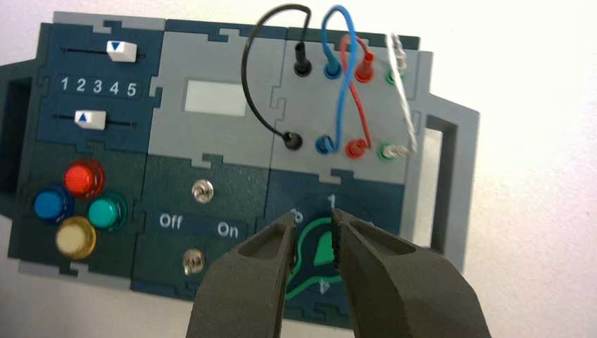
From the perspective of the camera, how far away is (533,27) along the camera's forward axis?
293 mm

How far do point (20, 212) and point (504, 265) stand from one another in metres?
0.435

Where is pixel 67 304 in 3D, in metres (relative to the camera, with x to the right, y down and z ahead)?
(-0.254, 0.151, 0.332)

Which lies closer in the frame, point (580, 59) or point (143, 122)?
point (143, 122)

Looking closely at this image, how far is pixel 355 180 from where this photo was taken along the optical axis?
22.0 centimetres

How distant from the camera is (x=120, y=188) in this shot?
0.237 metres

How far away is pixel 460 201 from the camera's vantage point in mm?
211

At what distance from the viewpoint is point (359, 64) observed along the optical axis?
21.9 cm

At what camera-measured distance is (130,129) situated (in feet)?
0.780

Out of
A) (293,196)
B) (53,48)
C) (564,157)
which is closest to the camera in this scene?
(293,196)

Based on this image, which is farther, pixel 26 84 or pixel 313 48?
pixel 26 84

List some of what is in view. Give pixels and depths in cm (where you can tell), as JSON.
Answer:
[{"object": "blue wire", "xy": [347, 78]}, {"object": "box", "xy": [211, 161], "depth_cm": 23.1}, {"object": "green knob", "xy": [321, 257], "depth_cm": 19.9}]

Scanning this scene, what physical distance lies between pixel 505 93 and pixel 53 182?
418mm

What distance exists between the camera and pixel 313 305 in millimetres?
218

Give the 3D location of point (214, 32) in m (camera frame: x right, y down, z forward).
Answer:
(-0.064, -0.108, 0.234)

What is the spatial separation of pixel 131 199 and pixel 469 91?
325 mm

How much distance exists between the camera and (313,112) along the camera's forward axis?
22.5 centimetres

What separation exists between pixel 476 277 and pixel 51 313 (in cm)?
45.6
